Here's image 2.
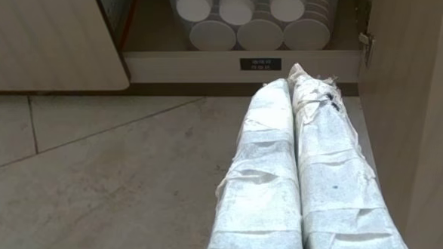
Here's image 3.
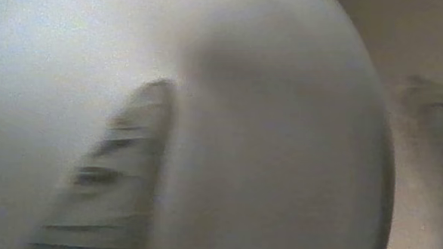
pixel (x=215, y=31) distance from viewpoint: 11.4 centimetres
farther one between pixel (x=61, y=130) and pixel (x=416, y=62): pixel (x=416, y=62)
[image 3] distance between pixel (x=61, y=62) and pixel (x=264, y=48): 5.0 centimetres
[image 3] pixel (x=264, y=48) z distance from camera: 11.1 centimetres
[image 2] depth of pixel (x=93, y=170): 85.3 centimetres
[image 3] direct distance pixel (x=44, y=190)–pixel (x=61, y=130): 1.5 centimetres
